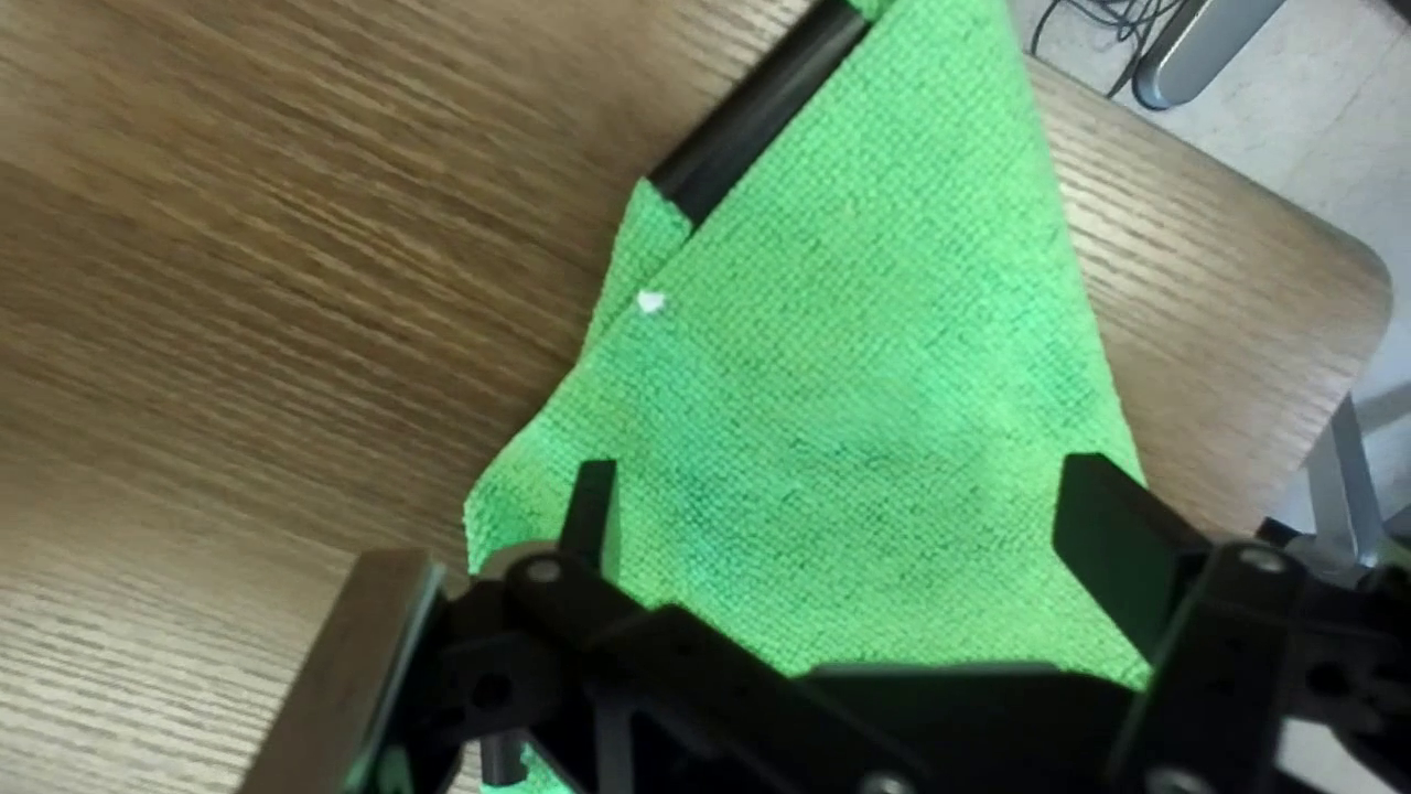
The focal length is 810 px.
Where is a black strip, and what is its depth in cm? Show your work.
Position in the image: (708, 163)
Endpoints: (740, 84), (784, 126)
Apparent size = √((784 − 740)² + (126 − 84)²) = 61 px
True size ≈ 1.2 cm
Depth = focal length × true size ÷ apparent size = 810 × 1.2 ÷ 61 = 15.9 cm
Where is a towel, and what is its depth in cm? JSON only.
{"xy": [835, 387], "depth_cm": 17.9}
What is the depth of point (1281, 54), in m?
0.853
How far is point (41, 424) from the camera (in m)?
0.169
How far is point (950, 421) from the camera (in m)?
0.184
